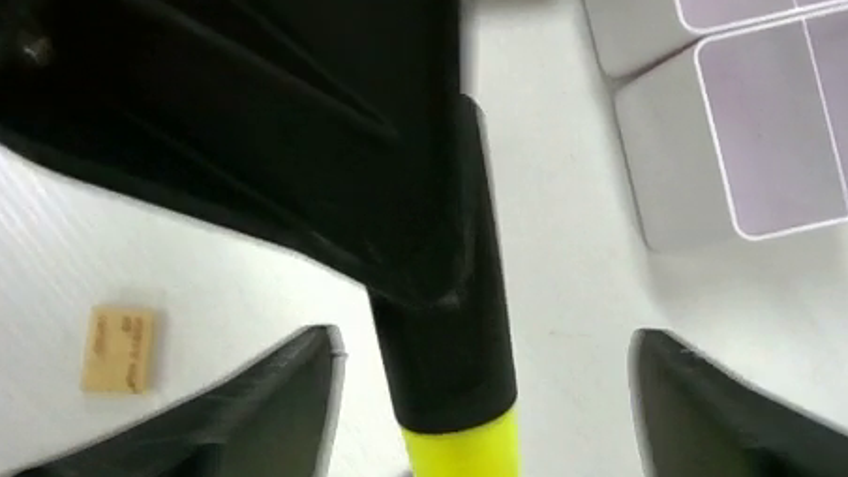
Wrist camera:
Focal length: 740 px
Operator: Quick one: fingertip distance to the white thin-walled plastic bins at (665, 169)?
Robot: 23.5 cm
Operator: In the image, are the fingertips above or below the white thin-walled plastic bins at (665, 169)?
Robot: below
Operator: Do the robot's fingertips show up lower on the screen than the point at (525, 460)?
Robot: no
